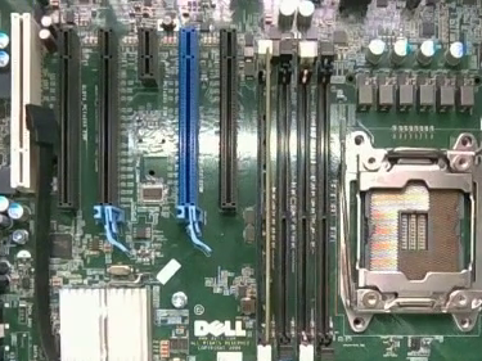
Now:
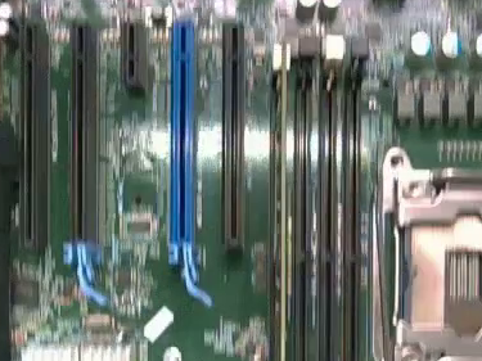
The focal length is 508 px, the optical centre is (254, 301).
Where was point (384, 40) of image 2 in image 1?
[349, 43]
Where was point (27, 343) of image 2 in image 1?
[62, 286]
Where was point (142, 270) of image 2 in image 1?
[155, 228]
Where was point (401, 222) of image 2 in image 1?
[362, 189]
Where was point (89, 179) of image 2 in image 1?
[112, 154]
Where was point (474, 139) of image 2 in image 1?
[421, 122]
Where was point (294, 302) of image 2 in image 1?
[277, 252]
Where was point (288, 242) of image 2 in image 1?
[272, 204]
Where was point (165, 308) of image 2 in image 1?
[173, 260]
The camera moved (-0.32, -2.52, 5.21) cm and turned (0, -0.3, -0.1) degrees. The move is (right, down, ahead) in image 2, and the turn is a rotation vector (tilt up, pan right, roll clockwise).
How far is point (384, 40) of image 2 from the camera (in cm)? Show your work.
Same point in image 1: (349, 43)
Lens distortion: small
Without the rotation = (349, 43) rotated by (0, 0.3, 0.1) degrees = (352, 43)
Shift in x = 352 - 384 = -32 px
Pixels from centre = 352 - 254 = 98 px
Depth = (focal length * move right - pixels from centre * move ahead) / shift = (508 * (-0.32) - 98 * 5.21) / (-32) = (-162.56 - 510.58) / (-32) = -673.14 / (-32) = 21.0 cm
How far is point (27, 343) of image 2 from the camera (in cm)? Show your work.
Same point in image 1: (62, 286)
Lens distortion: small
Without the rotation = (62, 286) rotated by (0, 0.3, 0.1) degrees = (65, 286)
Shift in y = 286 - 343 = -57 px
Pixels from centre = 286 - 301 = -15 px
Depth = (focal length * move down - pixels from centre * move ahead) / shift = (508 * (-2.52) - (-15) * 5.21) / (-57) = (-1280.16 - (-78.15)) / (-57) = -1202.01 / (-57) = 21.1 cm
